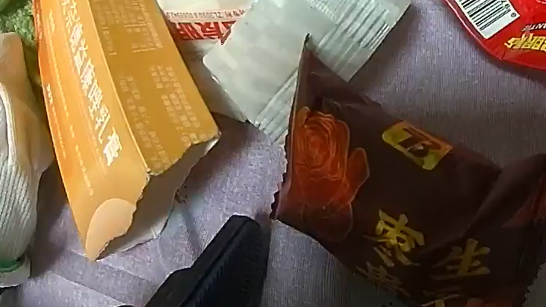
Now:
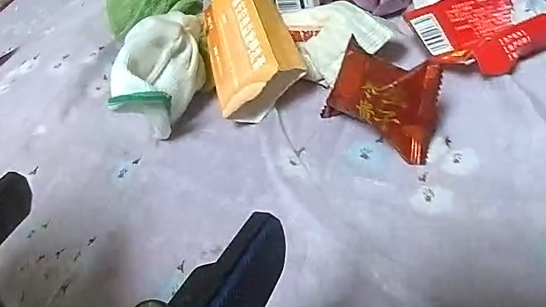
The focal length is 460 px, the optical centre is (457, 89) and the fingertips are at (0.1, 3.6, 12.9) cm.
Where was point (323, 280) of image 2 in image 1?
out of view
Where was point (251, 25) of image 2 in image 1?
[85, 44]
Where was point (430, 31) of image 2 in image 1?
out of view
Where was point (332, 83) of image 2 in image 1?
[281, 150]
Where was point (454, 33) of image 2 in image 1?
out of view
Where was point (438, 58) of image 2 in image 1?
[500, 45]
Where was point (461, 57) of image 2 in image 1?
[543, 38]
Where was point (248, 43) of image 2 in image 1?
[87, 91]
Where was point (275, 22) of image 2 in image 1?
[139, 17]
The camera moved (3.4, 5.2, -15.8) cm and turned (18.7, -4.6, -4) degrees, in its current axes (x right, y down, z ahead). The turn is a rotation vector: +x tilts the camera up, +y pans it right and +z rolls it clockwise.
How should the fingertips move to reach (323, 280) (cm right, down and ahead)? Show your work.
Match in image 1: out of view, so can't triangulate
Estimated depth ≈ 17.5 cm
Right of the camera ≈ -5.6 cm
Down from the camera ≈ 8.0 cm
Offset = (right, down, depth) − fingertips = (-5.6, 8.0, 17.5) − (0.1, 3.6, 12.9) = (-5.7, 4.4, 4.6) cm
Between the fingers? no
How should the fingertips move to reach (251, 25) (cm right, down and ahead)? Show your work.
Match in image 1: (85, 44)
Lens distortion: large, but it mostly cancels out here
Corrected for the turn = (85, 44) rotated by (-18.7, 4.6, 4) degrees = (137, 170)
Parallax in y = 170 − 25 = 145 px
Pixels from centre = 170 − 89 = 81 px
Depth = (focal length × move down − pixels from centre × move ahead) ÷ parallax = (460 × 5.2 − 81 × (-15.8)) ÷ 145 = (2392 − (-1279.8)) ÷ 145 = 3671.8 ÷ 145 = 25.3 cm
Right of the camera ≈ -12.3 cm
Down from the camera ≈ -3.8 cm
Offset = (right, down, depth) − fingertips = (-12.3, -3.8, 25.3) − (0.1, 3.6, 12.9) = (-12.4, -7.4, 12.4) cm
Between the fingers? no
